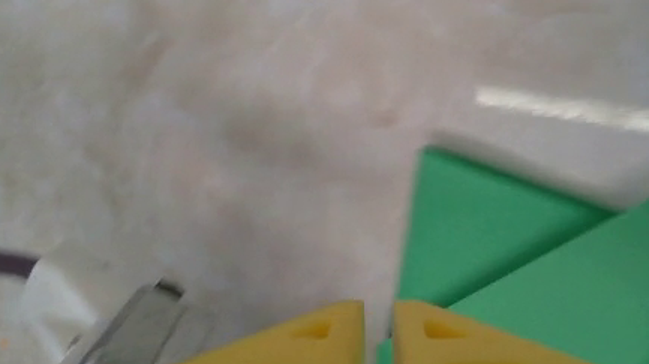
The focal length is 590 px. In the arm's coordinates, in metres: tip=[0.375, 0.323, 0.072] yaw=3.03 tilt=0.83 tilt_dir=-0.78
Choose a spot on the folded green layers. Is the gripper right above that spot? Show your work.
Folded green layers: pixel (601, 294)
Spot straight below the gripper: (538, 262)
Offset right in the image ≈ 0.015 m
Offset up in the image ≈ -0.005 m
Image right, in the arm's axes = (cos(yaw), sin(yaw)) = (cos(3.03), sin(3.03)) = (-0.994, 0.111)
Image up, in the arm's axes = (-sin(yaw), cos(yaw)) = (-0.111, -0.994)
Move = offset right × image right + offset up × image up = 0.015 × (-0.994, 0.111) + (-0.005) × (-0.111, -0.994) = (-0.014, 0.007) m
New position = tip + move = (0.375, 0.323) + (-0.014, 0.007) = (0.361, 0.330) m
Length of the move = √((-0.014)² + 0.007²) = 0.016 m
Lined up (within 0.02 m)? 0.016 < 0.02, so yes
